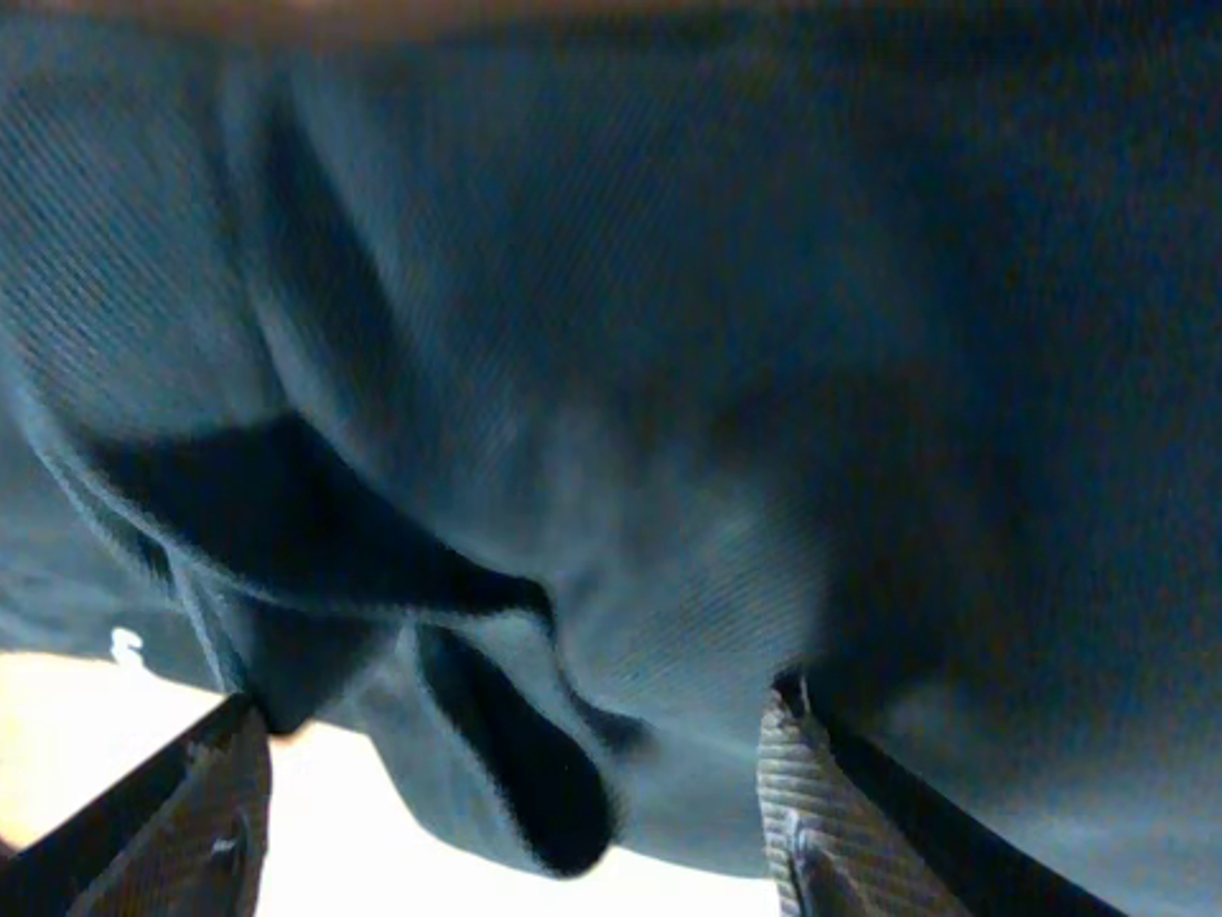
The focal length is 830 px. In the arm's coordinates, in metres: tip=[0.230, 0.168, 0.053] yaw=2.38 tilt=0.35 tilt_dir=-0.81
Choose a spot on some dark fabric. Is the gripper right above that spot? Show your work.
Dark fabric: pixel (594, 373)
Going straight down, the gripper lands at: (574, 626)
Offset right in the image: about 0.000 m
Offset up in the image: about 0.036 m
Image right, in the arm's axes = (cos(yaw), sin(yaw)) = (cos(2.38), sin(2.38)) = (-0.724, 0.690)
Image up, in the arm's axes = (-sin(yaw), cos(yaw)) = (-0.690, -0.724)
Move = offset right * image right + offset up * image up = 0.000 * (-0.724, 0.690) + 0.036 * (-0.690, -0.724) = (-0.025, -0.026) m
Target = tip + move = (0.230, 0.168) + (-0.025, -0.026) = (0.205, 0.142) m
Distance to move = sqrt((-0.025)^2 + (-0.026)^2) = 0.036 m
Lined up (within 0.02 m)? 0.036 >= 0.02, so no
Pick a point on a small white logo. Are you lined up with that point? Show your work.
Small white logo: pixel (123, 638)
Going straight down, the gripper lands at: (574, 626)
Offset right in the image: about -0.116 m
Offset up in the image: about -0.049 m
Image right, in the arm's axes = (cos(yaw), sin(yaw)) = (cos(2.38), sin(2.38)) = (-0.724, 0.690)
Image up, in the arm's axes = (-sin(yaw), cos(yaw)) = (-0.690, -0.724)
Move = offset right * image right + offset up * image up = -0.116 * (-0.724, 0.690) + (-0.049) * (-0.690, -0.724) = (0.118, -0.045) m
Target = tip + move = (0.230, 0.168) + (0.118, -0.045) = (0.348, 0.123) m
Distance to move = sqrt(0.118^2 + (-0.045)^2) = 0.126 m
Lined up (within 0.02 m)? 0.126 >= 0.02, so no
